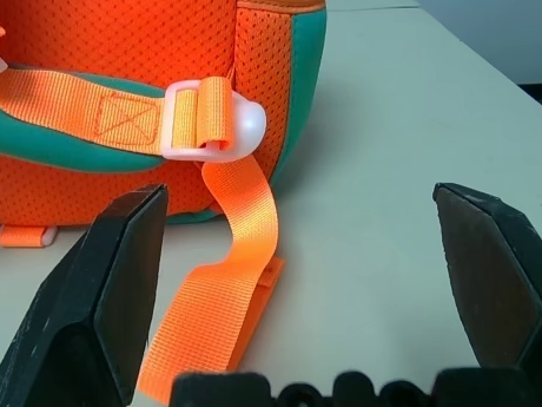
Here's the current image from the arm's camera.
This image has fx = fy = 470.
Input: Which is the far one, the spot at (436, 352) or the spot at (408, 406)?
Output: the spot at (436, 352)
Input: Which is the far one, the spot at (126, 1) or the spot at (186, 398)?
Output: the spot at (126, 1)
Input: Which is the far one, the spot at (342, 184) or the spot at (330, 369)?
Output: the spot at (342, 184)
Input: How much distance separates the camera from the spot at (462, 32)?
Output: 1701 mm
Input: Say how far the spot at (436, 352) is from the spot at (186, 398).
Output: 161 mm
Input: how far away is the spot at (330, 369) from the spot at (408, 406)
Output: 128 mm
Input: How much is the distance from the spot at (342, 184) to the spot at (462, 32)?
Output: 1700 mm
